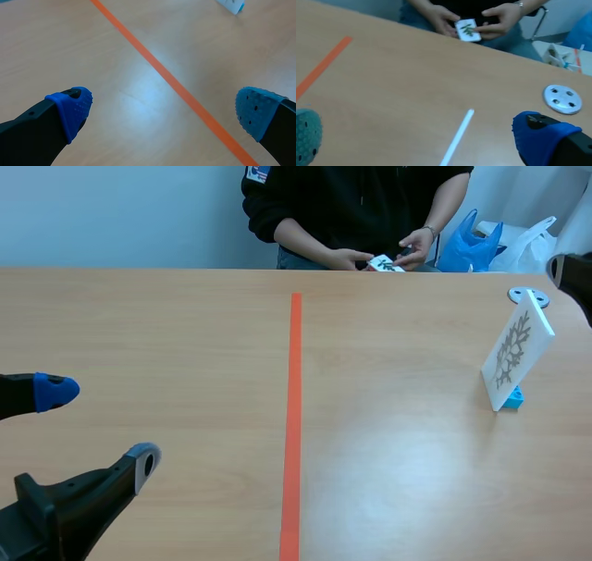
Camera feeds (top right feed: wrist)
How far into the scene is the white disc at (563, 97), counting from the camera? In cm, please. 46.7cm
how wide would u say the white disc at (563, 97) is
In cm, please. 7.9cm
